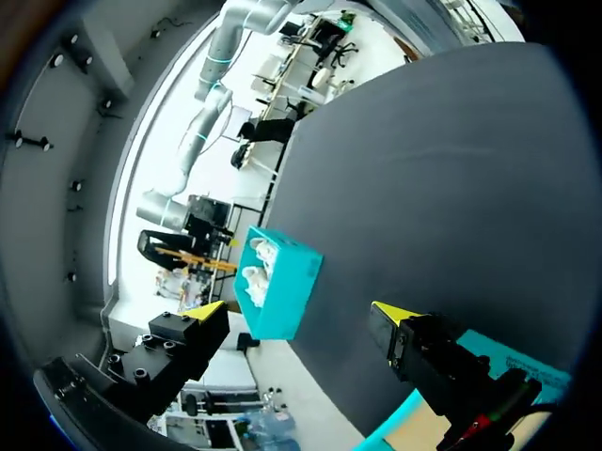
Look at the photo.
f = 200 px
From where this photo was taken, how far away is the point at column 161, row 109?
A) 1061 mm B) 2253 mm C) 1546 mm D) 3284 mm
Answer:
B)
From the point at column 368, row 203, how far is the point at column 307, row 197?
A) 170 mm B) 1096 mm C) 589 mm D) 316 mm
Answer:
D)
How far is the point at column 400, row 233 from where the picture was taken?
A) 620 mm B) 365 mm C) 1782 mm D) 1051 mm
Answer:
B)
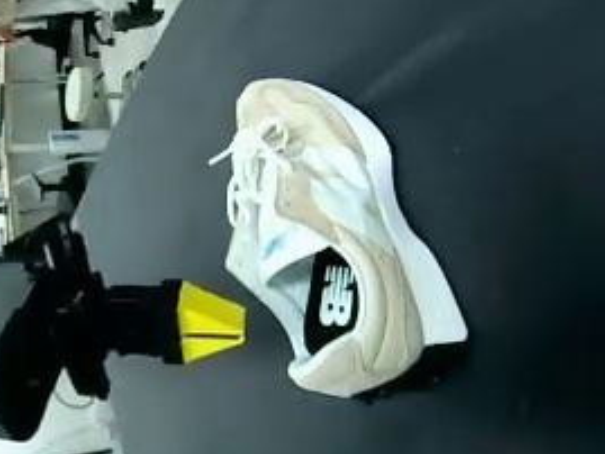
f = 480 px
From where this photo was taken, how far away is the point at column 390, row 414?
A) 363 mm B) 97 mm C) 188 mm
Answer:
A)
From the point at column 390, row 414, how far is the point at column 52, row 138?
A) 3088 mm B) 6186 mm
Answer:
A)
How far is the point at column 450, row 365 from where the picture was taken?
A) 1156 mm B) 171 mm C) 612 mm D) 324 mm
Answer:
D)
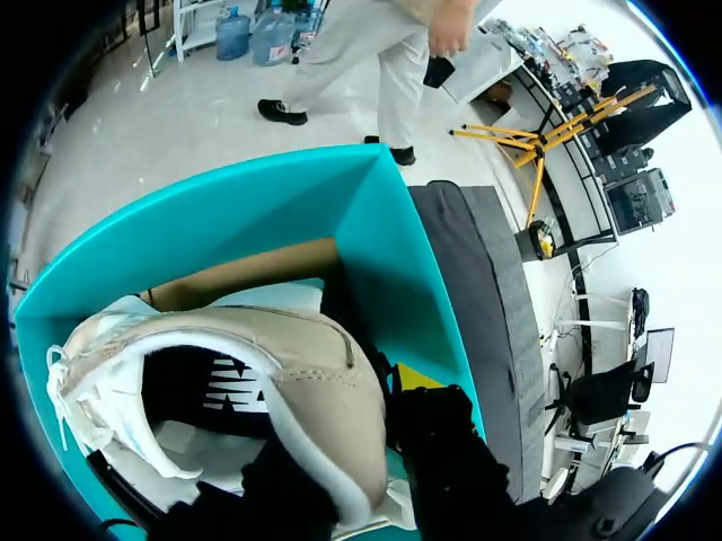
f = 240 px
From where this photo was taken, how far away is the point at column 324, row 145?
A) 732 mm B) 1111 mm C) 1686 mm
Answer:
B)
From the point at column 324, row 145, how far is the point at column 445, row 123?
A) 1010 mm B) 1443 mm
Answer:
A)
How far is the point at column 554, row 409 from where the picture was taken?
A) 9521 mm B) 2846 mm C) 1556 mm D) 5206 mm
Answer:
C)
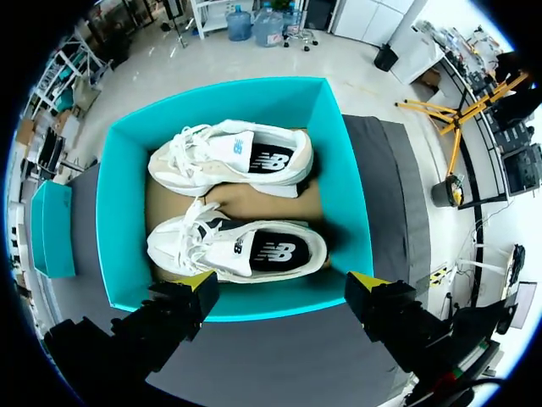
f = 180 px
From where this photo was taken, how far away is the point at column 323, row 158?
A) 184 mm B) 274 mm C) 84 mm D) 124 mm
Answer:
B)
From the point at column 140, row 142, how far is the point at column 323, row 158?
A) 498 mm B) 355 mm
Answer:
B)
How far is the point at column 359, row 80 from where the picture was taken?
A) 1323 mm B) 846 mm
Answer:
A)
